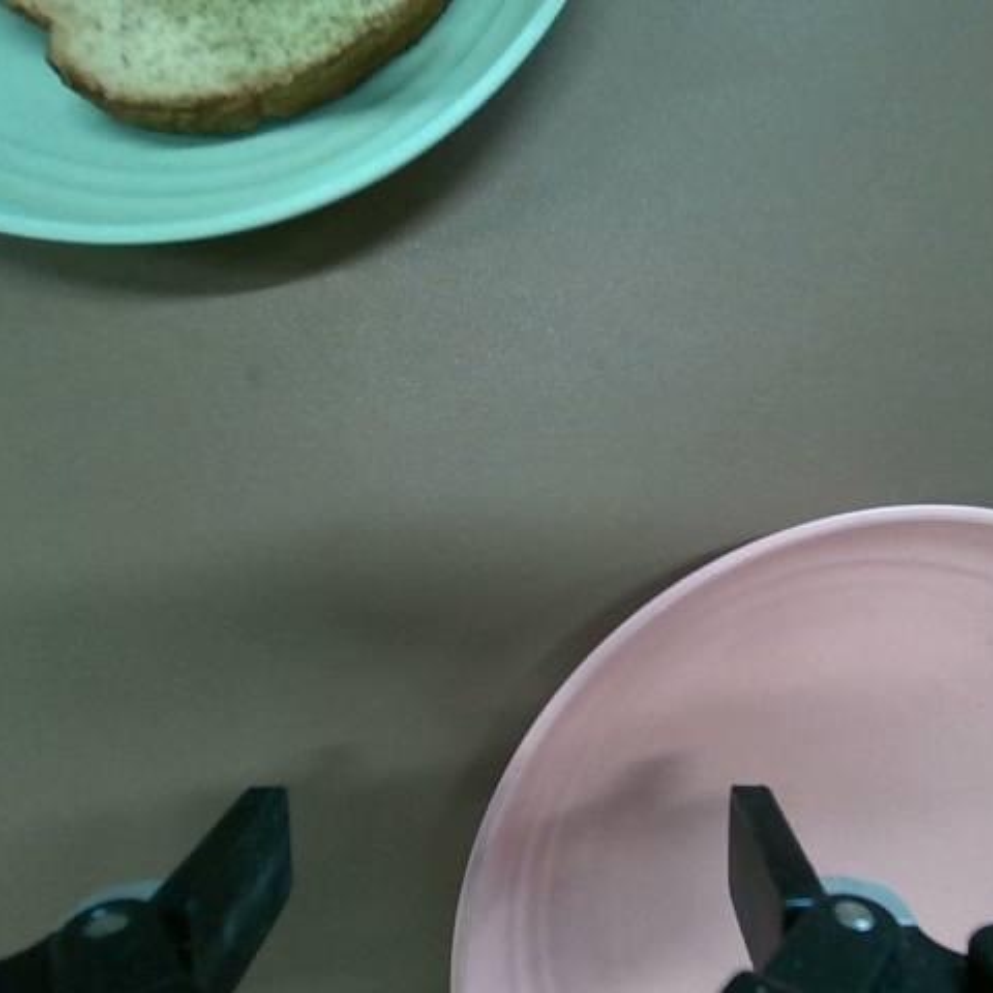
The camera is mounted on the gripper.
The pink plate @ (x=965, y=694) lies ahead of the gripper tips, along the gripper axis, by 3.1 cm.
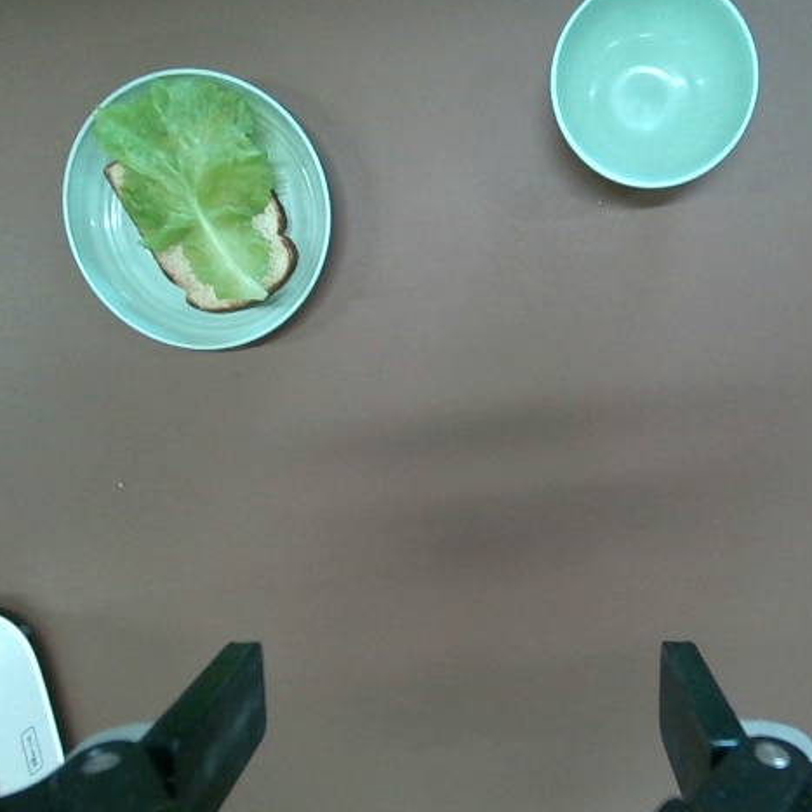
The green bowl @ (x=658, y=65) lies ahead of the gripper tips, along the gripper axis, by 33.2 cm.
